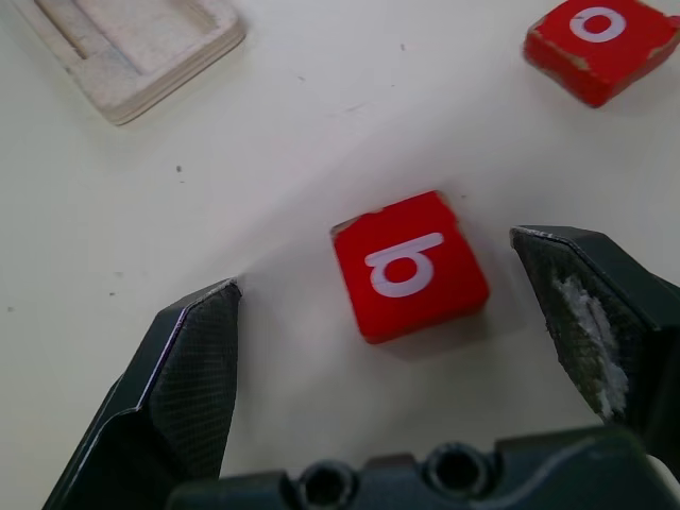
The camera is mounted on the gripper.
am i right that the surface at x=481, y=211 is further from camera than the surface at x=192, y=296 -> Yes.
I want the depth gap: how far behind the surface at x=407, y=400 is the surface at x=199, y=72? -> Approx. 3.8 cm.
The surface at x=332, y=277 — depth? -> Approx. 10.6 cm.
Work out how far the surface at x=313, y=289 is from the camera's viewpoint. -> Approx. 10.6 cm.
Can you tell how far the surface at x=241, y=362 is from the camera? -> Approx. 10.2 cm.
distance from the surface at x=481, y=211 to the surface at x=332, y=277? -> Approx. 4.3 cm.
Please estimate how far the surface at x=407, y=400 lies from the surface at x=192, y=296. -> Approx. 5.3 cm.
